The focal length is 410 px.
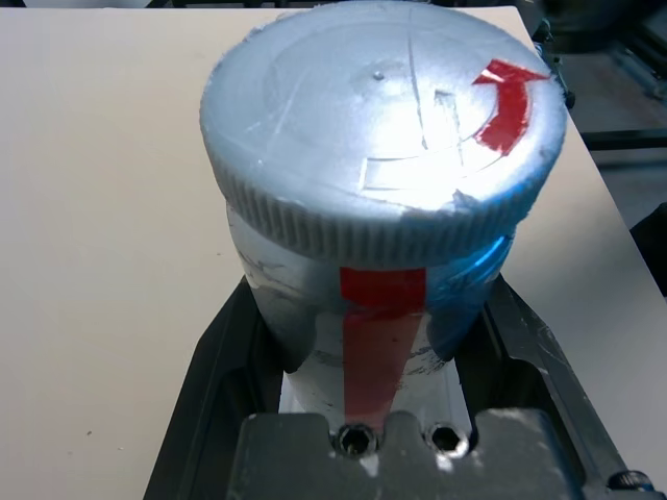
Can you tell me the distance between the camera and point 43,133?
345 millimetres

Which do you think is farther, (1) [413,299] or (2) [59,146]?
(2) [59,146]

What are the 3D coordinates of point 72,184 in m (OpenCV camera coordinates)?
(-0.195, -0.051, 0.306)

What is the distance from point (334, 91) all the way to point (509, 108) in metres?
0.026

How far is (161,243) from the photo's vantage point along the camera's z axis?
27.3 cm

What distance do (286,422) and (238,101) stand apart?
5.1 cm

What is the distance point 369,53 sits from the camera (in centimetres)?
6.8

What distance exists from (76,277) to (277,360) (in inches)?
8.26

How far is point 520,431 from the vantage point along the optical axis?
6.0 centimetres

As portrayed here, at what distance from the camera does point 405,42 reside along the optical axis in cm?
6.9

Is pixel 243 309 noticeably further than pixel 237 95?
Yes

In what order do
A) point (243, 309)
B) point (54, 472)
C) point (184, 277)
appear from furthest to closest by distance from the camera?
1. point (184, 277)
2. point (54, 472)
3. point (243, 309)

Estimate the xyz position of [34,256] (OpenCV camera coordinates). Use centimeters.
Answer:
(-19.1, 0.3, 26.1)

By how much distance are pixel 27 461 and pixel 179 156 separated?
227 mm

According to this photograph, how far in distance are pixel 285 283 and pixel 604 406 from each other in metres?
0.222

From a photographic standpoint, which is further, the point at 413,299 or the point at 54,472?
the point at 54,472

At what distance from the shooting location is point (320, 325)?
0.074 m

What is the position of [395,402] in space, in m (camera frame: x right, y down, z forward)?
(0.015, 0.037, 0.102)

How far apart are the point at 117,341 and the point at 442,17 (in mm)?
227

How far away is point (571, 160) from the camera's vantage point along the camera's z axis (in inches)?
13.61

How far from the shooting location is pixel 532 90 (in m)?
0.062

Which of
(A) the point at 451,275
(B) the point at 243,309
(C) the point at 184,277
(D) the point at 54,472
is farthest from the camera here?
(C) the point at 184,277

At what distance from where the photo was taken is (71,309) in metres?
0.238
